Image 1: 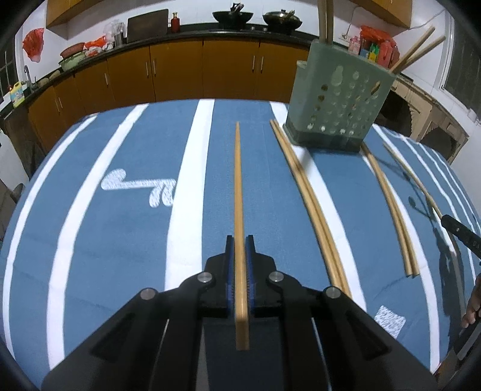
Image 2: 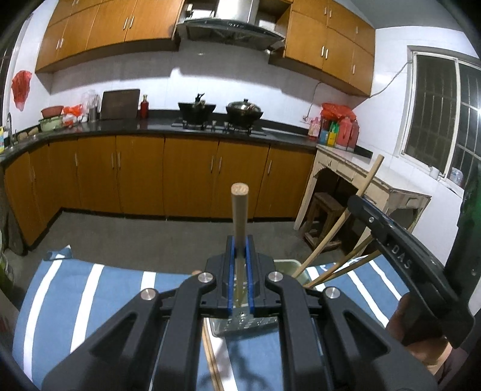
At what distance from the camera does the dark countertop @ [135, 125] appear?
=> 46.1 in.
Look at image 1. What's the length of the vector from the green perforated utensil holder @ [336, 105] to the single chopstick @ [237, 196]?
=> 6.6 in.
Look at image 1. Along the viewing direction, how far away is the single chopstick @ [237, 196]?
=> 6.0 in.
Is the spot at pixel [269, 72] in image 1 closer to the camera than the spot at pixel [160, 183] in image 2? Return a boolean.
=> True
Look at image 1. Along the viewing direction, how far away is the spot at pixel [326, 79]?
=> 6.2 in.
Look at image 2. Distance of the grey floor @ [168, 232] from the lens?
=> 53.5 in.
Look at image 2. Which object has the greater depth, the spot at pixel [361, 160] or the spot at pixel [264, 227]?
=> The spot at pixel [264, 227].
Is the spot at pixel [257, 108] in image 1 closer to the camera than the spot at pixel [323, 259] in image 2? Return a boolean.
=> True
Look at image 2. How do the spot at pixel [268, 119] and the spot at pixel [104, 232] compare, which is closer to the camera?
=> The spot at pixel [104, 232].
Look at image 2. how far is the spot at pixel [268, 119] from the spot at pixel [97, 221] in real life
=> 75.4 in.
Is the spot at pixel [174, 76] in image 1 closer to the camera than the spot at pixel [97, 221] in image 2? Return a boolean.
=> True
